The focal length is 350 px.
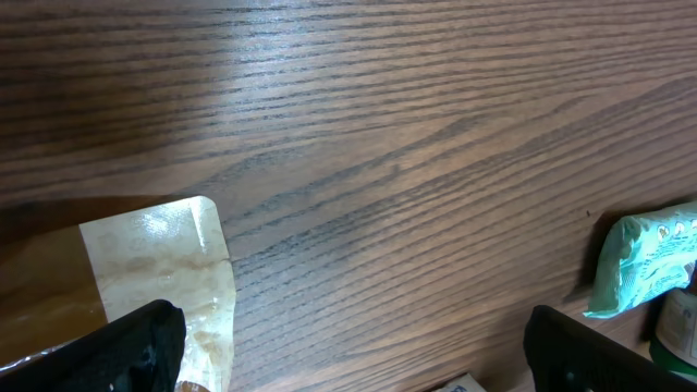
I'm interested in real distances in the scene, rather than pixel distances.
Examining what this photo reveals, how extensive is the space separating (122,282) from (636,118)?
287 mm

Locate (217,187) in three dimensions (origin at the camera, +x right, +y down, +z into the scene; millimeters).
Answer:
(-52, -4, 139)

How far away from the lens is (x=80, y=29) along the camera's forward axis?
0.355 feet

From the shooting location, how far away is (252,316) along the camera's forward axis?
165mm

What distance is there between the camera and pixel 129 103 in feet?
0.391

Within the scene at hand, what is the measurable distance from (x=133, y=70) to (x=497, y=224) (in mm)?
190

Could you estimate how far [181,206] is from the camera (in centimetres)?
13.3

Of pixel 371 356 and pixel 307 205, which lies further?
pixel 371 356

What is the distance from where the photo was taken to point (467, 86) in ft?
0.545

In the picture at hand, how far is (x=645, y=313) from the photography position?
0.314 m

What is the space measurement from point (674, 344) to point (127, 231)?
40.7 cm

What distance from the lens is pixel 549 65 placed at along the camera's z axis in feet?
0.591

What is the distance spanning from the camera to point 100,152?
0.121m

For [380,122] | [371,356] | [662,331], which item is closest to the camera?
[380,122]

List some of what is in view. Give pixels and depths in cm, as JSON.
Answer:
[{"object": "snack pouch", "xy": [154, 267], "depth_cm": 12.7}]

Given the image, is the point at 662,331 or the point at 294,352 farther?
the point at 662,331

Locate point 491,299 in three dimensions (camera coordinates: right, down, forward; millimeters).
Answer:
(91, 66, 227)

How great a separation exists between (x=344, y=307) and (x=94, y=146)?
130 millimetres
